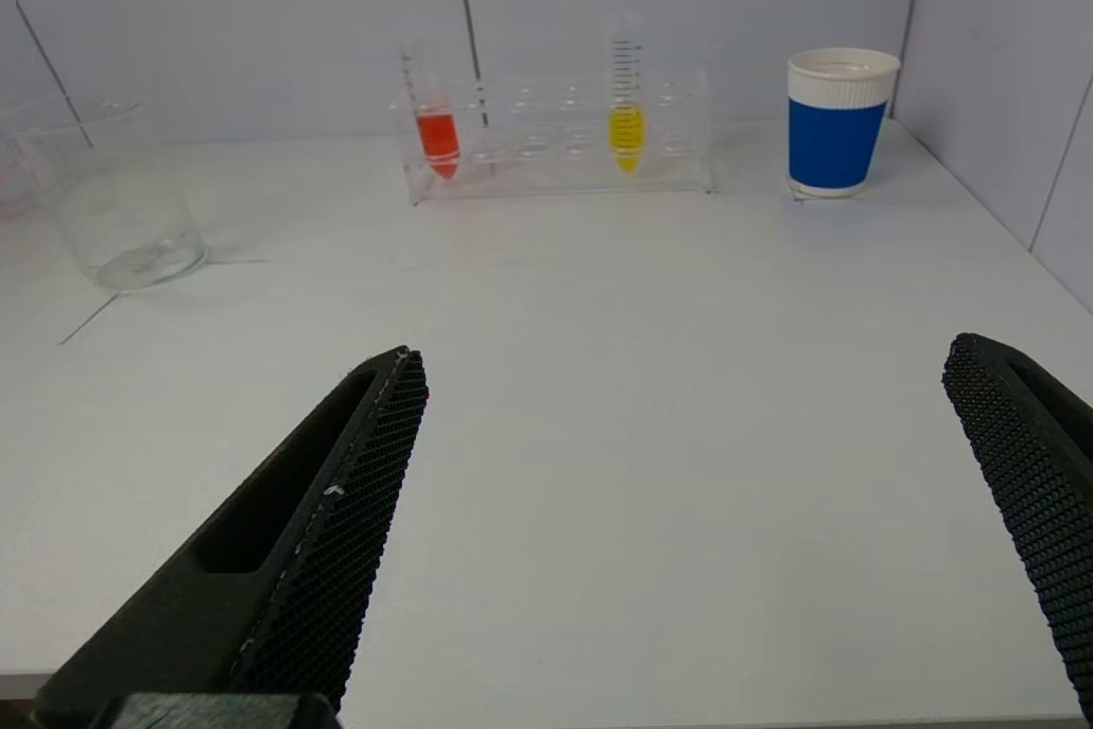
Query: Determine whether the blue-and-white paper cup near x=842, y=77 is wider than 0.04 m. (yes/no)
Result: Yes.
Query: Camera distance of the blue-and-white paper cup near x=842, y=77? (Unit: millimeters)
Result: 456 mm.
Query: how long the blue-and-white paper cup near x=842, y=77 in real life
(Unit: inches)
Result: 4.2 in.
